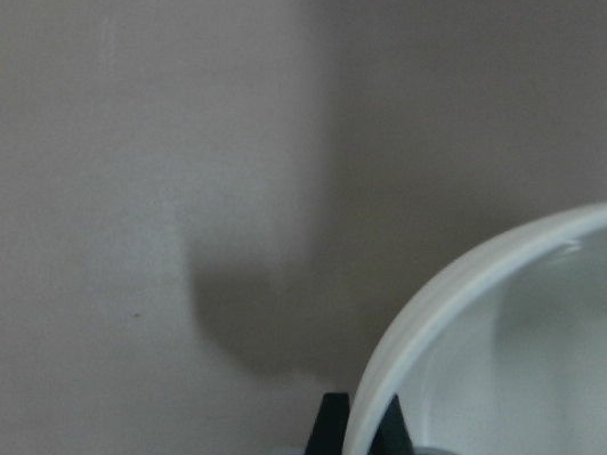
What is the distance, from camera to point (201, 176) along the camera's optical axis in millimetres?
165

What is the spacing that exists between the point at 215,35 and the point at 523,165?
10.4 centimetres

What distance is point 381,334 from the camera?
0.176 meters

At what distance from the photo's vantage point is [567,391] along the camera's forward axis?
7.58 inches

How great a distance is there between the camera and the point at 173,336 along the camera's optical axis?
174 millimetres

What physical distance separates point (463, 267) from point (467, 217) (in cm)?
1.6

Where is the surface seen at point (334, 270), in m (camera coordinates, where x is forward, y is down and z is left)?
(0.172, 0.014, -0.010)

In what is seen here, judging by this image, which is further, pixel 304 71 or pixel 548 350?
pixel 548 350

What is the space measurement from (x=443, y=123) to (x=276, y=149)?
0.173 ft

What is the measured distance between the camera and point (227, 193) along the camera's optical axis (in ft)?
0.546

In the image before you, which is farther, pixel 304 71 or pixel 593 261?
pixel 593 261

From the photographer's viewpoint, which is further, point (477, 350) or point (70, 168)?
point (477, 350)

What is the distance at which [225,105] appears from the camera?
0.162 m

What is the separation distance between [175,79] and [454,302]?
0.376 ft

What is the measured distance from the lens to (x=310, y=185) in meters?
0.167

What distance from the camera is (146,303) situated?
0.172m

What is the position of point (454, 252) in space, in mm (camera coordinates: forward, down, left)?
(173, 8, -50)

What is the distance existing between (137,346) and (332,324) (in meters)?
0.064

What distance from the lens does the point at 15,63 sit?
0.158m

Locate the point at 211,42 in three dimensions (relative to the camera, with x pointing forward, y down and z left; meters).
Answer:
(0.159, -0.055, 0.027)

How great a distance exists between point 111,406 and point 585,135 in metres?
0.179
